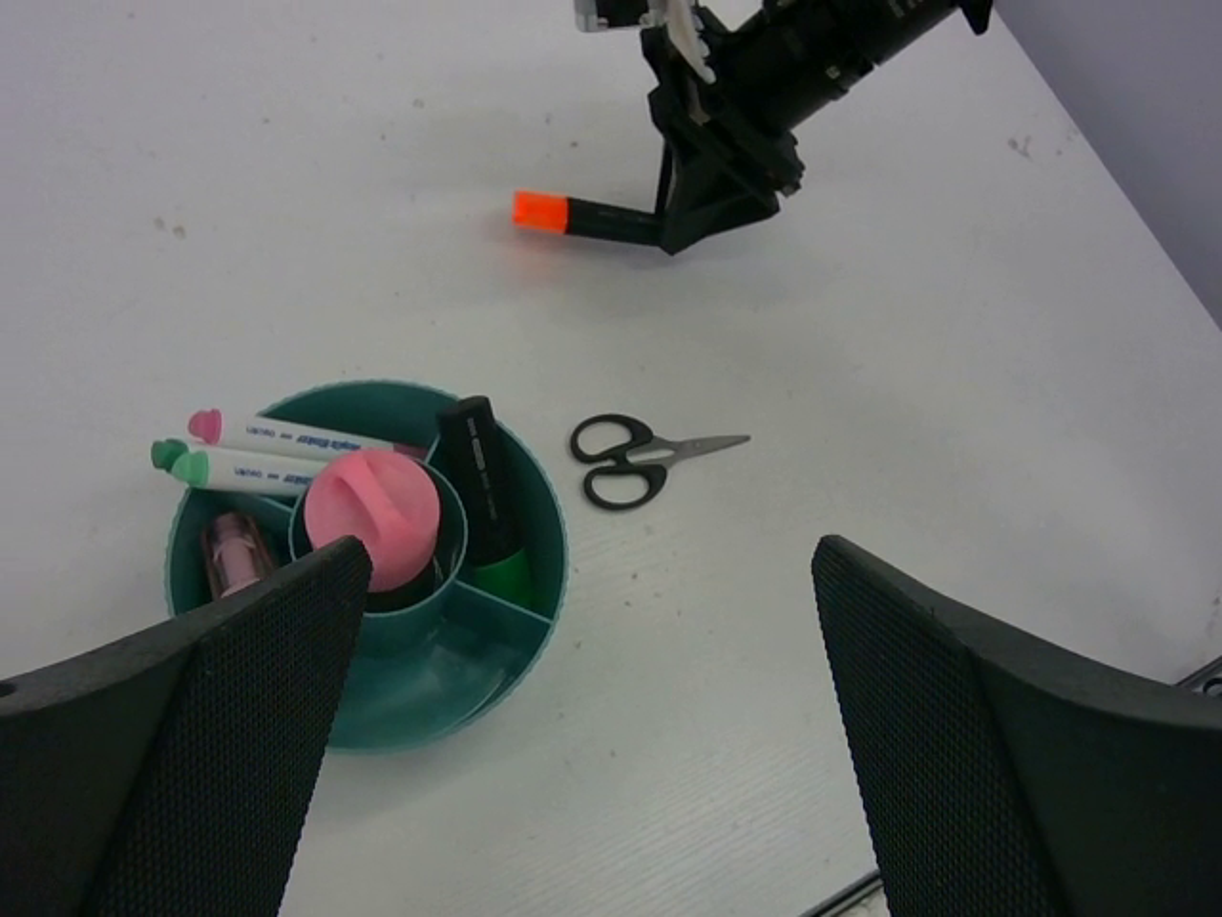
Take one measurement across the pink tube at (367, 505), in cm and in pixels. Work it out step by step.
Actual size ≈ 4.3 cm
Opposite edges: (321, 471), (432, 555)
Size in the image = √((432 - 321)² + (555 - 471)²) = 139 px
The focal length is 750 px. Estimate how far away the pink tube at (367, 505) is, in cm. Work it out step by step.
Distance from the camera = focal length × actual size / size in the image = 750 × 4.3 / 139 = 23.2 cm
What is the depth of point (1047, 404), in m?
0.559
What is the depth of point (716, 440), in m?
0.462
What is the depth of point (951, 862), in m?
0.093
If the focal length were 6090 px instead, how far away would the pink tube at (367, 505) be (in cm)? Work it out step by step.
Distance from the camera = focal length × actual size / size in the image = 6090 × 4.3 / 139 = 188.4 cm
